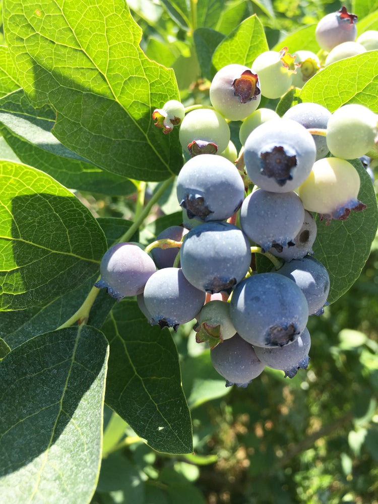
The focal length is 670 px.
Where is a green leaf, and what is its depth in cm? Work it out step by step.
Location: (147, 380)
Opposite edges: (120, 303), (173, 451)
Apparent size = sqrt((173 - 120)**2 + (451 - 303)**2) = 157 px
Actual size ~ 3.9 cm
Distance = focal length * actual size / apparent size = 670 * 3.9 / 157 = 16.6 cm
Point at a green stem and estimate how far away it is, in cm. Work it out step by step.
Location: (125, 237)
Opposite edges: (62, 327), (172, 175)
Apparent size = sqrt((172 - 62)**2 + (327 - 175)**2) = 188 px
Actual size ~ 4.5 cm
Distance = focal length * actual size / apparent size = 670 * 4.5 / 188 = 16.0 cm
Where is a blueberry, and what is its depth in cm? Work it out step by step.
Location: (269, 310)
Opposite edges: (232, 298), (306, 322)
Apparent size = sqrt((306 - 232)**2 + (322 - 298)**2) = 78 px
Actual size ~ 1.5 cm
Distance = focal length * actual size / apparent size = 670 * 1.5 / 78 = 12.9 cm
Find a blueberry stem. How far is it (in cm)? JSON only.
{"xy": [163, 244], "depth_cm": 14.5}
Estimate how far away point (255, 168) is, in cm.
12.8
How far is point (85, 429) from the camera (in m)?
0.139
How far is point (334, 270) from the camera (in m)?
0.159
